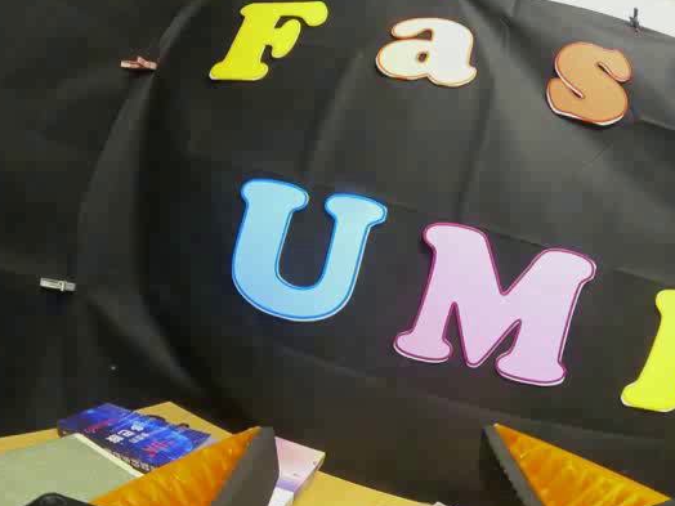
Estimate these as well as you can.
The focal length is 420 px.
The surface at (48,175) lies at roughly 989 mm from the camera.
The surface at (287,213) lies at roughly 964 mm from the camera.
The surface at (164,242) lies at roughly 1116 mm from the camera.
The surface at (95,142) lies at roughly 1129 mm from the camera.
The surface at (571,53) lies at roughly 754 mm from the camera.
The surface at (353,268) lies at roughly 894 mm from the camera.
